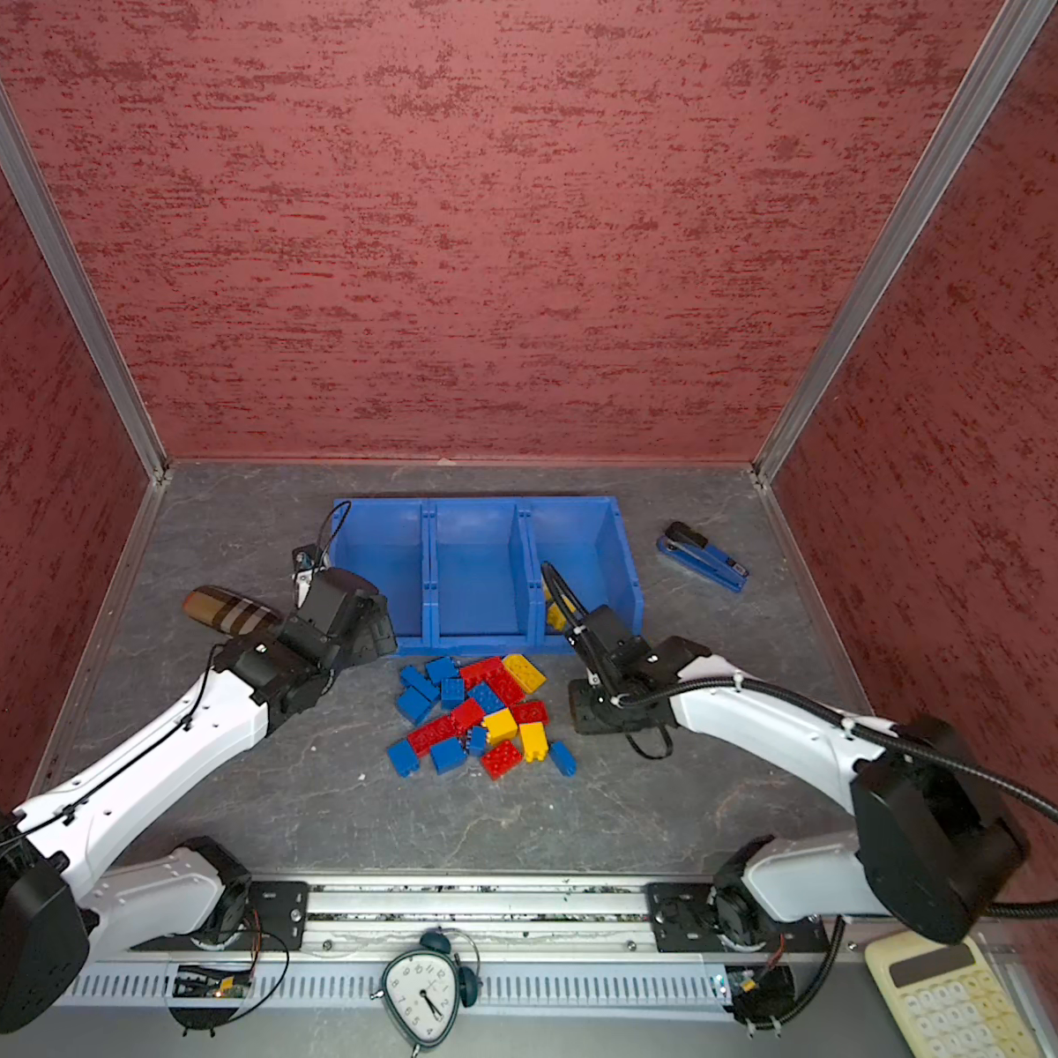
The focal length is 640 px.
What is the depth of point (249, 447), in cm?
125.8
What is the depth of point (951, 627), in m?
0.825
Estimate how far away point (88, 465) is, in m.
1.048
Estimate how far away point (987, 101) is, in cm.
76.6
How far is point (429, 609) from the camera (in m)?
0.915
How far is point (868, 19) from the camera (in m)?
0.722
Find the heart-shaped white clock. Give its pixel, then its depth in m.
(423, 990), 0.681 m
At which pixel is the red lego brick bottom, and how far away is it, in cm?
(498, 762), 86.1 cm
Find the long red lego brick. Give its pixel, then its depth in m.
(472, 713), 0.889 m
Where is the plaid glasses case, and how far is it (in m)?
(221, 610), 0.990 m
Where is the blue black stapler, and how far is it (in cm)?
(689, 548), 107.6 cm
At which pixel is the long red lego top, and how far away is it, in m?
(495, 673), 0.945 m
